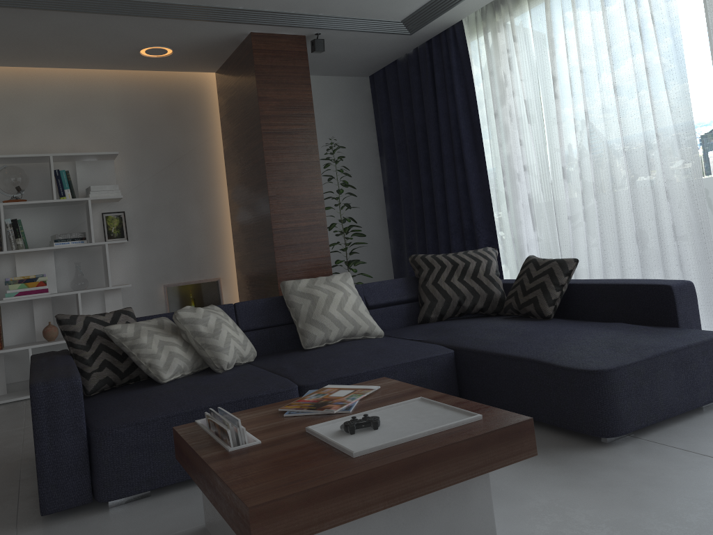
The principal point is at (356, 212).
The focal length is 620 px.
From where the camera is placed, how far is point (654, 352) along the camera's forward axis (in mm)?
2453

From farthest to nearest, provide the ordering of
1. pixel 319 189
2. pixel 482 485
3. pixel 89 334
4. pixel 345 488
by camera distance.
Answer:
pixel 319 189 → pixel 89 334 → pixel 482 485 → pixel 345 488

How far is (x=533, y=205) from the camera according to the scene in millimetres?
4524

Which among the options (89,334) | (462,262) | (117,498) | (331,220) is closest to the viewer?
(117,498)

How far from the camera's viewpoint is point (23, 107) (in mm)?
4959

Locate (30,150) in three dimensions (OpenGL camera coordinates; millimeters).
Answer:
(-2627, 497, -4953)

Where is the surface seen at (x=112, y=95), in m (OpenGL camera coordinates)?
(-2.10, 1.00, -5.29)

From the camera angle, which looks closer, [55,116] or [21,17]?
[21,17]

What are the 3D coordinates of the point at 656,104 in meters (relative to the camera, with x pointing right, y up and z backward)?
(1.75, 0.63, -3.59)

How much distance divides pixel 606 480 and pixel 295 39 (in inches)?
151

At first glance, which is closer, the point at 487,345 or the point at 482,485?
the point at 482,485

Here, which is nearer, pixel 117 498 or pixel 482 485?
pixel 482 485

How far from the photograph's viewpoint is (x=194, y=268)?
547cm

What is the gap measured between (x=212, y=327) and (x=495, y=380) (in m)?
1.39

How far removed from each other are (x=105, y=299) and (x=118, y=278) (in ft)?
0.67

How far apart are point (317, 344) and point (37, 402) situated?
1456 millimetres

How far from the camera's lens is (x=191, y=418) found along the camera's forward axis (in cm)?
239

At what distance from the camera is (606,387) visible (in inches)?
90.4

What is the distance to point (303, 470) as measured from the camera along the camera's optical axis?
1.47 metres

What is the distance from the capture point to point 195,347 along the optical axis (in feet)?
9.84

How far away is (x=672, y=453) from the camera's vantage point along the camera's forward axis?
2.17 metres

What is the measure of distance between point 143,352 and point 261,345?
764 mm

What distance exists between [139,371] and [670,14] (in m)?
3.44
